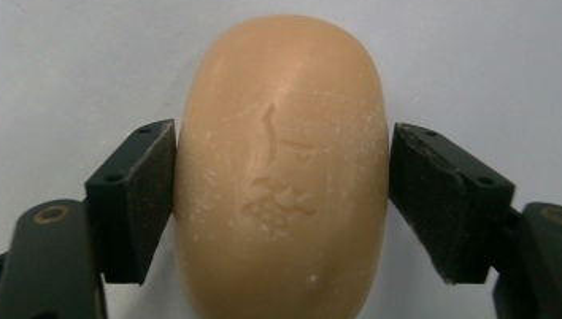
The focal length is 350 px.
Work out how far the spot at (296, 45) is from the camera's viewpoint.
Looks like 3.5 inches.
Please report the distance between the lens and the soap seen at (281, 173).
About 3.2 inches from the camera.
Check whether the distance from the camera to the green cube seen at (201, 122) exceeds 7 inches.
I don't see a green cube.
